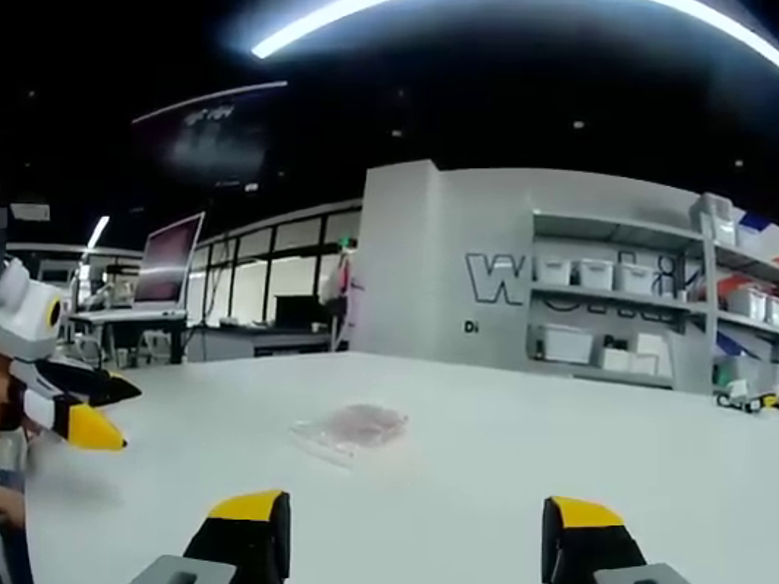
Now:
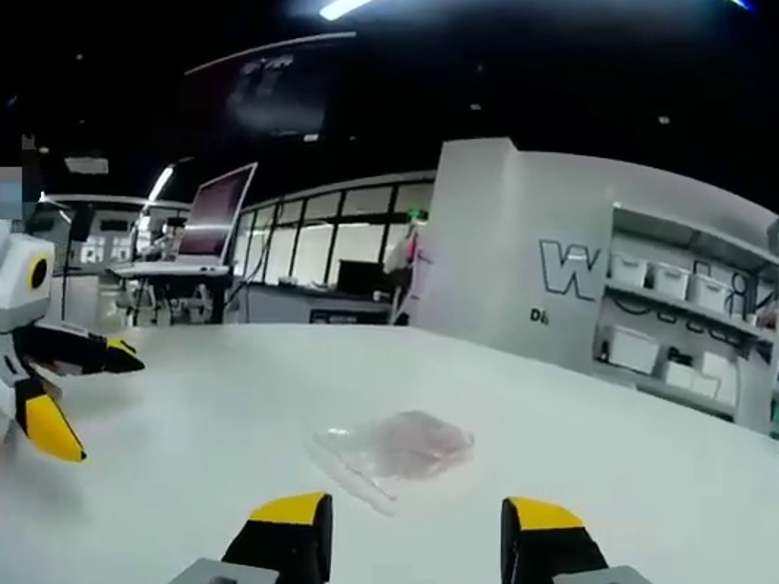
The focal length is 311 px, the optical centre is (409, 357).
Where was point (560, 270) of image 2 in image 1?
[487, 280]
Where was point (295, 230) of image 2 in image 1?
[230, 270]
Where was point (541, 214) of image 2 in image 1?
[464, 230]
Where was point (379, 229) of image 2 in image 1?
[312, 261]
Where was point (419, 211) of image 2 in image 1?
[348, 240]
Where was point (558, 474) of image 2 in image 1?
[481, 437]
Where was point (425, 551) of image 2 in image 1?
[380, 482]
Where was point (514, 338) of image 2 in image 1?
[450, 351]
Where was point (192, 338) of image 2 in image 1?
[160, 376]
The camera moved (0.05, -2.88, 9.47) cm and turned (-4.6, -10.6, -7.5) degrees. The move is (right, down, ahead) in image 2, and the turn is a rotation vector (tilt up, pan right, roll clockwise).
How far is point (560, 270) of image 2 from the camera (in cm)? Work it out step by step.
Match in image 1: (487, 280)
Lens distortion: too large to triangulate
Depth ≈ 243.8 cm
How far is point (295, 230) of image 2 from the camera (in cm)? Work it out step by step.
Match in image 1: (230, 270)
Lens distortion: too large to triangulate
Depth ≈ 482.2 cm
